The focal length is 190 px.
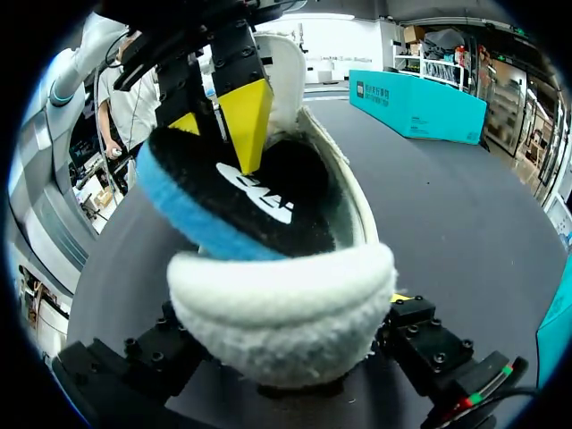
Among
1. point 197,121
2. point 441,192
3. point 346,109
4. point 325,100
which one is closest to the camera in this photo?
point 197,121

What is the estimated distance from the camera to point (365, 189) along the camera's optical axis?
0.213 m

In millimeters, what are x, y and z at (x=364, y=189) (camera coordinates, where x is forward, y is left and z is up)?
(214, -77, 37)

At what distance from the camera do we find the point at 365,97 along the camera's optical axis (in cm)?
44.2

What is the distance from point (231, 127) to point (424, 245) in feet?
0.582

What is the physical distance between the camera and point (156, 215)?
0.225 meters

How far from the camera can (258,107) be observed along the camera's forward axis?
0.202 ft

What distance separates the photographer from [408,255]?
0.144 meters

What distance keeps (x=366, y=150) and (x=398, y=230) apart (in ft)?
0.578

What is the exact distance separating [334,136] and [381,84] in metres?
0.213

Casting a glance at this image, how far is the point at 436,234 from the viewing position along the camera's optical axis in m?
0.154

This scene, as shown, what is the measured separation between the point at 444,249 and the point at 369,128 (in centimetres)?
33.0

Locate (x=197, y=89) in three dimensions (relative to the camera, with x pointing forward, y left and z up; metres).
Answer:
(0.062, 0.048, 0.061)

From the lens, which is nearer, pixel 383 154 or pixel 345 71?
pixel 383 154

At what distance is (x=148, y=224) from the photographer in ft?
0.700

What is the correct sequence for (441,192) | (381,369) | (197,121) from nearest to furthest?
(197,121) < (381,369) < (441,192)

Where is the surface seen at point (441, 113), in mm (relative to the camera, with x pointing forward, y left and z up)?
(277, -314, 235)

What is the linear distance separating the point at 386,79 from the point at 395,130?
0.130 meters

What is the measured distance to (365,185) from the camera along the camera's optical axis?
219 millimetres

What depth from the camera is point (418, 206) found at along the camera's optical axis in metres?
0.185

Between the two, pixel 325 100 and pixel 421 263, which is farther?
pixel 325 100

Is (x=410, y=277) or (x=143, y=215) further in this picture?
(x=143, y=215)

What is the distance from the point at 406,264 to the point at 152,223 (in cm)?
31.8
